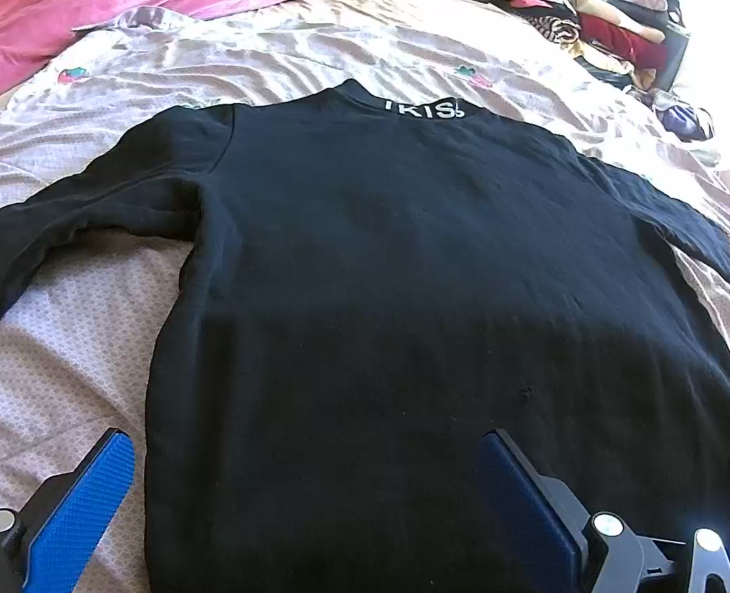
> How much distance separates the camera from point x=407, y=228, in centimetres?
27.1 centimetres
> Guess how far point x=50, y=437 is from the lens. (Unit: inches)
5.9 inches
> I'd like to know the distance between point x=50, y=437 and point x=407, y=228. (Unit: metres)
0.240 metres
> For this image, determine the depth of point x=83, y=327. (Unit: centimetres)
18.6 centimetres
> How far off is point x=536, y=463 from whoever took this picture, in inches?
7.5 inches
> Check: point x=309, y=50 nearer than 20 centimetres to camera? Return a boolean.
false
